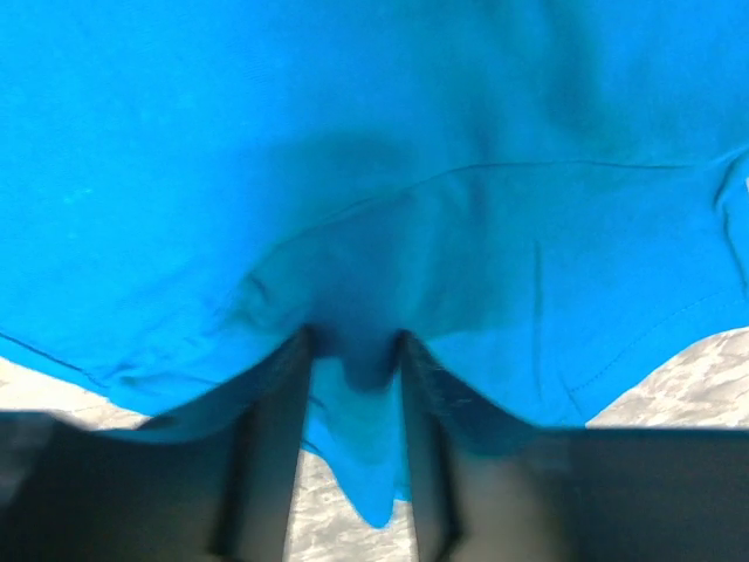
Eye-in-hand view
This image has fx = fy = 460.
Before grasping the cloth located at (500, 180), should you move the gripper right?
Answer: Yep.
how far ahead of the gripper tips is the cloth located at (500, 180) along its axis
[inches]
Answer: The cloth located at (500, 180) is 1.0 in ahead.
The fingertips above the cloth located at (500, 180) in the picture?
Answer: Nope.
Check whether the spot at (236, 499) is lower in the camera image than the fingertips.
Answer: Yep.
